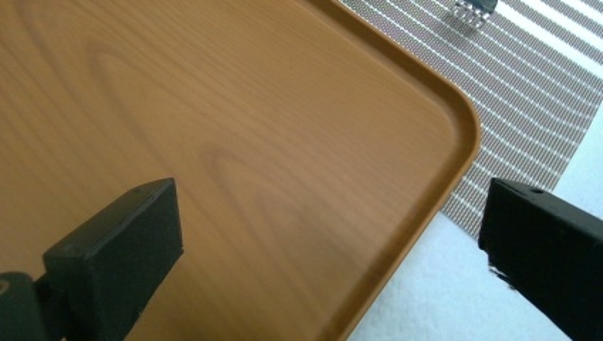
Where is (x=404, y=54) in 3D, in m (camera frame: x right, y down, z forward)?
(0.062, -0.070, 0.183)

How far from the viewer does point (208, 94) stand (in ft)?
0.578

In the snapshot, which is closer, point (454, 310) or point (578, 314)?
point (578, 314)

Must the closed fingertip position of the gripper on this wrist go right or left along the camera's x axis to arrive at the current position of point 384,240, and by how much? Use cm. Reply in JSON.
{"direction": "right", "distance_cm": 3.4}

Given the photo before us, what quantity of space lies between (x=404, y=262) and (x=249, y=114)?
0.115m

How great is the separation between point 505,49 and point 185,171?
0.220 m

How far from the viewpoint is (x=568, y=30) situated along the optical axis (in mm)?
217

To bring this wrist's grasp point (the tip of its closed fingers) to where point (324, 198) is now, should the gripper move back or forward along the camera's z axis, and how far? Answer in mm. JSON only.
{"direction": "forward", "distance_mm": 50}

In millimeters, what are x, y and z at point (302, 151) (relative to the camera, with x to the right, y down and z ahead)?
(1, -11, 169)

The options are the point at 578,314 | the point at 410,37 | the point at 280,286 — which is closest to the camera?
the point at 578,314

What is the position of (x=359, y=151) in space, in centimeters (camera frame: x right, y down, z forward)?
(3.3, -1.1, 17.2)

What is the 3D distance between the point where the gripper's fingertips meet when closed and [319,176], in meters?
0.053

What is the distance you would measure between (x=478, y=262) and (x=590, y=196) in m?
0.083

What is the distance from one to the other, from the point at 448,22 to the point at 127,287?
0.236m

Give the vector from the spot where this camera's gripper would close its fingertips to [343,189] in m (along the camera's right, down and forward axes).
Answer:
(0.014, 0.002, 0.052)

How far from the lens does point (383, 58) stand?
0.190 metres

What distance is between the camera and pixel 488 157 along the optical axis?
18.0 centimetres

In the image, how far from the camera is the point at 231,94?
177 millimetres

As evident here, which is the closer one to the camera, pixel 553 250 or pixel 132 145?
pixel 553 250

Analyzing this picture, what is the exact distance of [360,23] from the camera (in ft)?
0.619

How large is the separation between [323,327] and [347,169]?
0.079 m

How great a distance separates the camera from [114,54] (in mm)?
180

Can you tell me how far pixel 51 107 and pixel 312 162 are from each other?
5.75 inches

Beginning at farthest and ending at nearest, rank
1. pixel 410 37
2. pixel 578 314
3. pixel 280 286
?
1. pixel 410 37
2. pixel 280 286
3. pixel 578 314

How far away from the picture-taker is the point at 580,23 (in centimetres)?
22.0

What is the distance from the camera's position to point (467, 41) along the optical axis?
20.6cm
